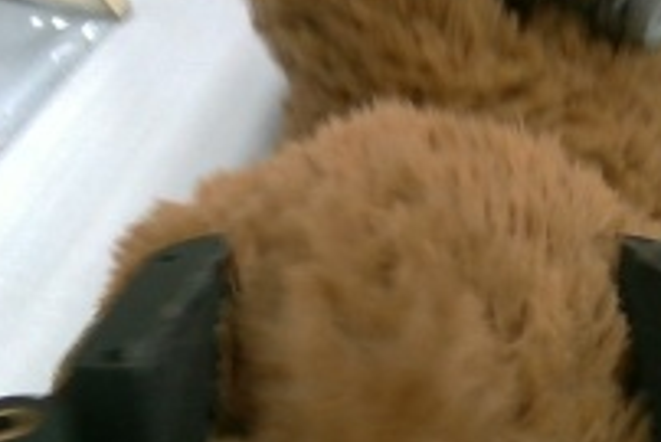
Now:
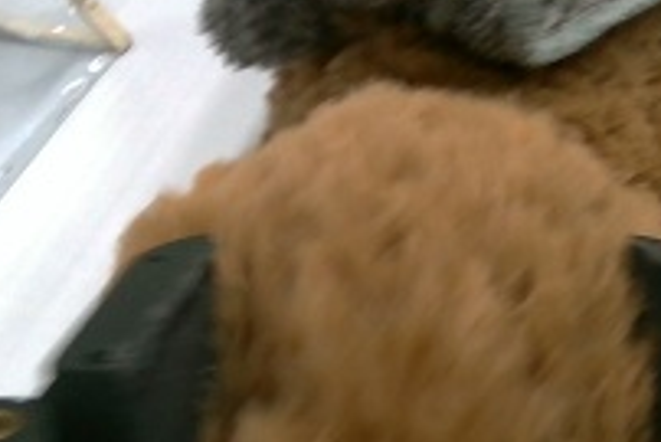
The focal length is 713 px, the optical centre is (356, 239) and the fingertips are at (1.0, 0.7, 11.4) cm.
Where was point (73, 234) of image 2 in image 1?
[71, 209]
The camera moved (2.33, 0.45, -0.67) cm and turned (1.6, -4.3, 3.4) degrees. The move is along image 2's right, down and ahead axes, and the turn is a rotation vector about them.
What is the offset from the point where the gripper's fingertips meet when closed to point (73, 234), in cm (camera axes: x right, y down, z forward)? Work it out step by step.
Same point in image 1: (71, 209)
Lens distortion: small
With the camera's turn undone = (71, 209) rotated by (-1.6, 4.3, -3.4) degrees = (131, 244)
Shift in x = 131 - 73 = 58 px
Pixels from centre = 131 - 356 = -225 px
Depth = (focal length * move right - pixels from centre * move ahead) / shift = (713 * 2.33 - (-225) * (-0.67)) / 58 = (1661.29 - 150.75) / 58 = 1510.54 / 58 = 26.0 cm
Right of the camera = (x - centre x) * depth / focal length = (73 - 356) * 26.0 / 713 = -10.3 cm
Down from the camera = (y - centre y) * depth / focal length = (234 - 239) * 26.0 / 713 = -0.2 cm
From the fingertips = (right, down, depth) - fingertips = (-10.3, -0.2, 26.0) - (1.0, 0.7, 11.4) = (-11.3, -0.9, 14.6) cm
Between the fingers? no
